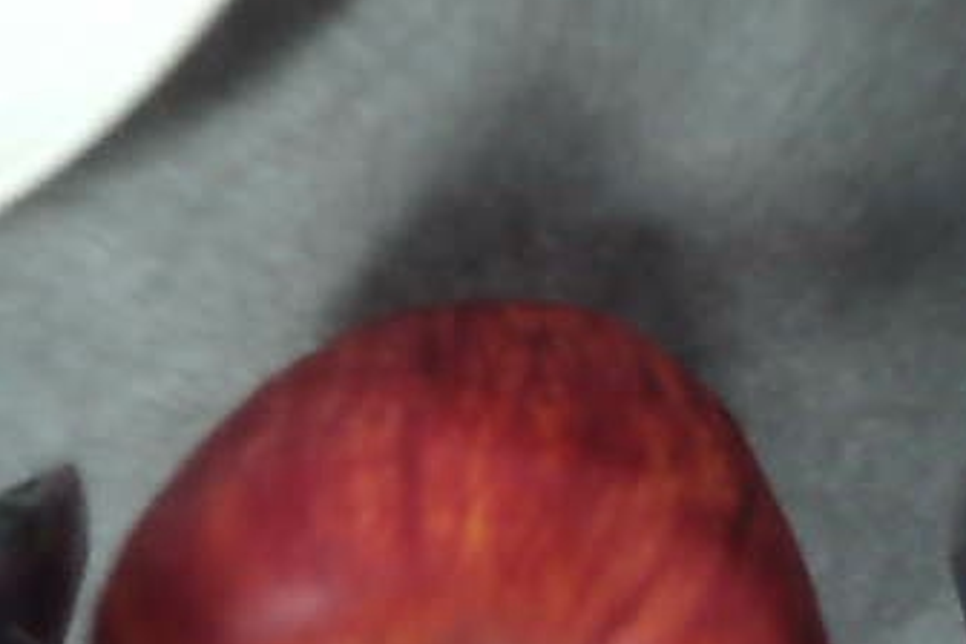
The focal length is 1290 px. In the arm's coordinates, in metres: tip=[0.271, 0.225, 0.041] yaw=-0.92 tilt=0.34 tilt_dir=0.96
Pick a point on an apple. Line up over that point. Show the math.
Apple: at (472, 590)
Where the gripper would land: (522, 498)
Offset right in the picture ≈ -0.001 m
Offset up in the picture ≈ 0.001 m
Picture right, in the arm's axes = (cos(yaw), sin(yaw)) = (cos(-0.92), sin(-0.92)) = (0.606, -0.796)
Picture up, in the arm's axes = (-sin(yaw), cos(yaw)) = (0.796, 0.606)
Move = offset right × picture right + offset up × picture up = -0.001 × (0.606, -0.796) + 0.001 × (0.796, 0.606) = (0.000, 0.001) m
Target = tip + move = (0.271, 0.225) + (0.000, 0.001) = (0.271, 0.226) m
Distance to move = √(0.000² + 0.001²) = 0.001 m
Lined up before moving (within 0.02 m)? 0.001 < 0.02, so yes
